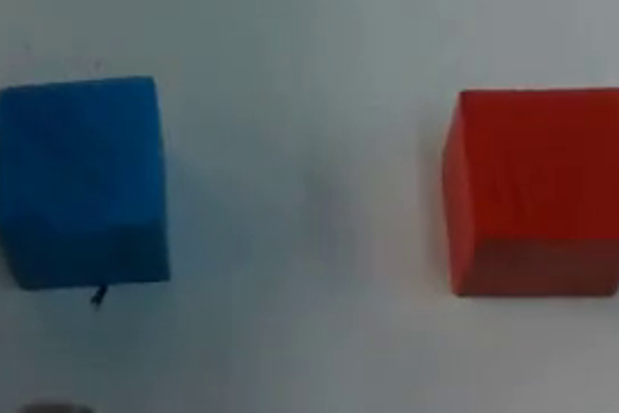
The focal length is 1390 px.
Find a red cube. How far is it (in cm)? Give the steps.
Location: (546, 189)
Edge pixels: (544, 91), (548, 297)
Size in pixels = sqrt((548 - 544)**2 + (297 - 91)**2) = 206 px
True size ~ 6.3 cm
Distance from the camera = focal length * true size / size in pixels = 1390 * 6.3 / 206 = 42.5 cm
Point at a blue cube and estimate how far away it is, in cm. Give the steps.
Location: (81, 182)
Edge pixels: (73, 80), (85, 288)
Size in pixels = sqrt((85 - 73)**2 + (288 - 80)**2) = 208 px
True size ~ 6.6 cm
Distance from the camera = focal length * true size / size in pixels = 1390 * 6.6 / 208 = 44.1 cm
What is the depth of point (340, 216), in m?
0.45
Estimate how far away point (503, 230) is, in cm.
38.7
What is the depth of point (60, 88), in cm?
42.0
